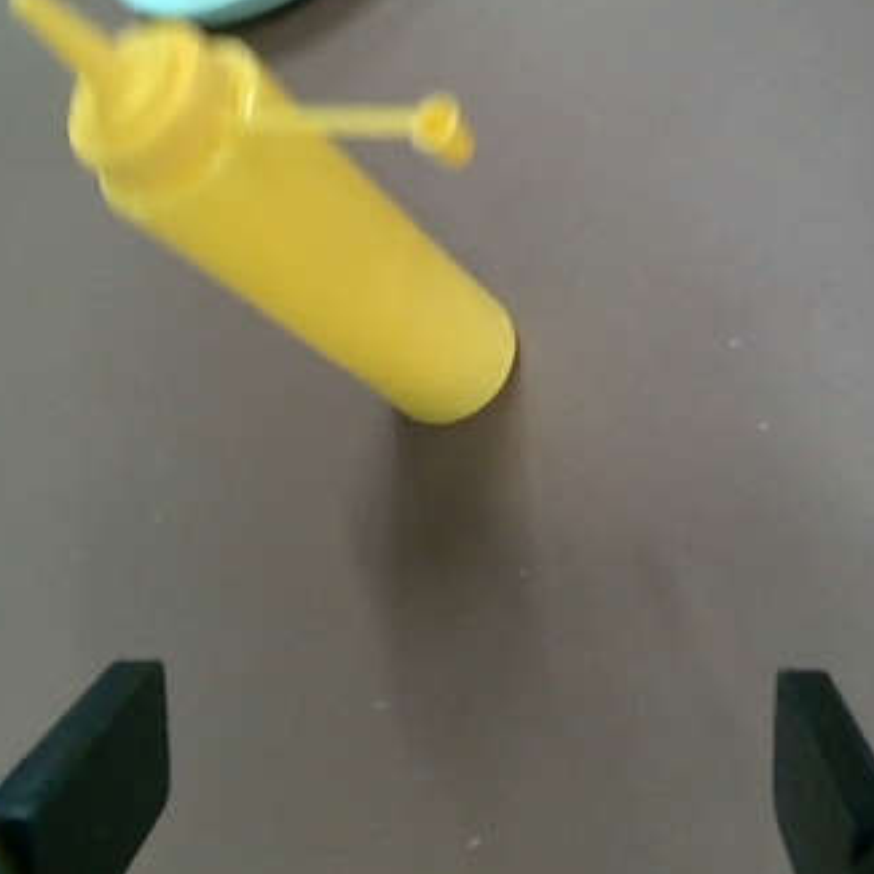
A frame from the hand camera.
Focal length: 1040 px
Input: remaining end effector advance to the yellow squeeze bottle at (296, 229) in cm? Round it. Tell me briefly.
Output: Close to 10 cm.
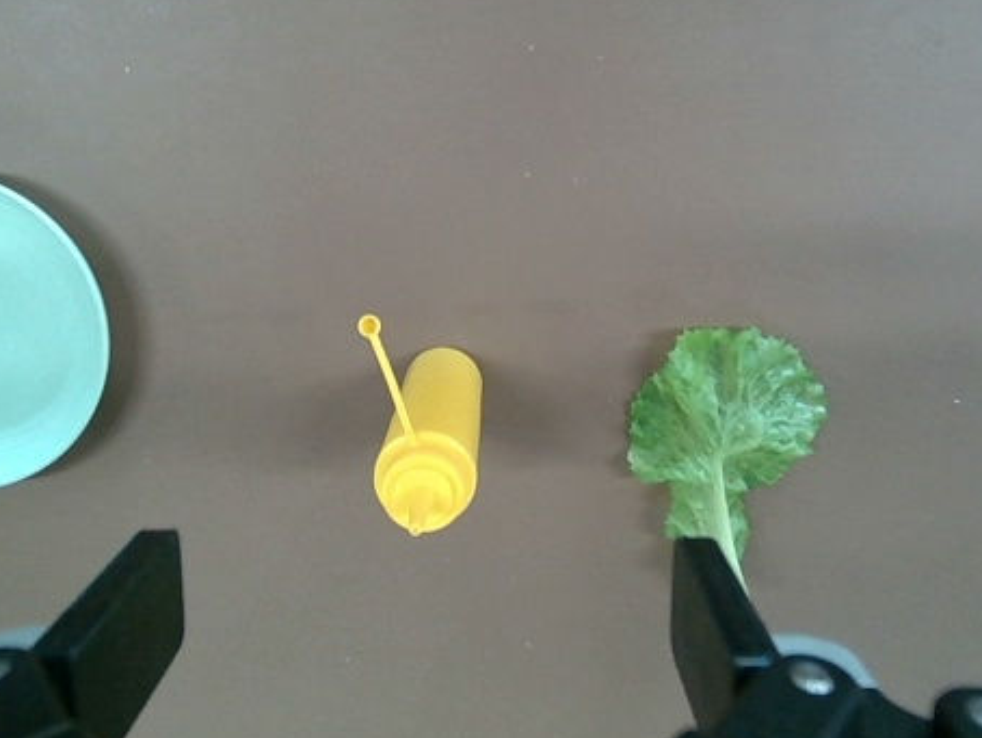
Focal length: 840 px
Input: remaining end effector advance to the lettuce leaf in cm? Round it. Tell me briefly.
Output: Close to 33 cm.
